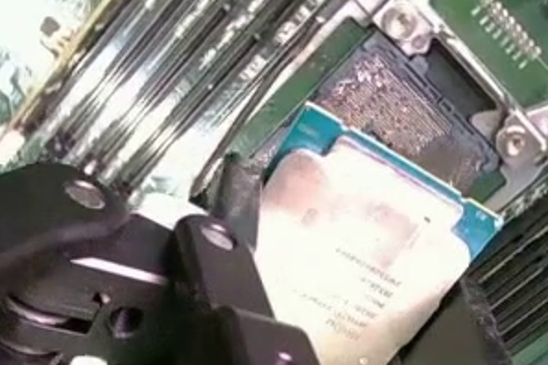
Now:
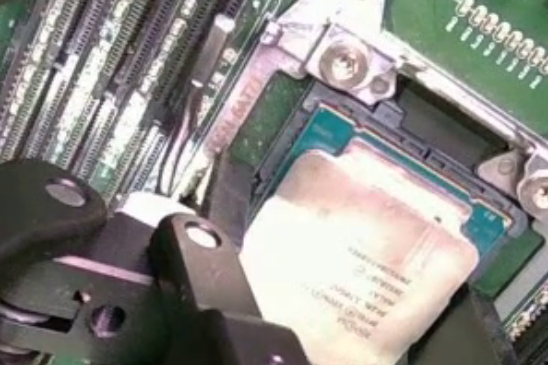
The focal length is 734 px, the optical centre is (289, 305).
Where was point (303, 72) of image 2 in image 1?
[368, 22]
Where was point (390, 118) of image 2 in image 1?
[420, 68]
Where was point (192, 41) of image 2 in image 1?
out of view
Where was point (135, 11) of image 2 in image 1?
out of view
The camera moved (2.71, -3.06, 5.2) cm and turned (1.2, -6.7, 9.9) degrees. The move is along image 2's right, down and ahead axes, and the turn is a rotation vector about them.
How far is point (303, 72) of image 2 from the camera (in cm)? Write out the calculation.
Same point in image 1: (368, 22)
Lens distortion: small
With the camera's turn undone = (368, 22) rotated by (-1.2, 6.7, -9.9) degrees = (405, 18)
Shift in x = 405 - 303 = 102 px
Pixels from centre = 405 - 289 = 116 px
Depth = (focal length × move right - pixels from centre × move ahead) / shift = (734 × 2.71 - 116 × 5.2) / 102 = (1989.14 - 603.2) / 102 = 1385.94 / 102 = 13.6 cm
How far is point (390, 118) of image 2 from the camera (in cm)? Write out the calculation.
Same point in image 1: (420, 68)
Lens distortion: small
With the camera's turn undone = (420, 68) rotated by (-1.2, 6.7, -9.9) degrees = (466, 52)
Shift in x = 466 - 390 = 76 px
Pixels from centre = 466 - 289 = 177 px
Depth = (focal length × move right - pixels from centre × move ahead) / shift = (734 × 2.71 - 177 × 5.2) / 76 = (1989.14 - 920.4) / 76 = 1068.74 / 76 = 14.1 cm
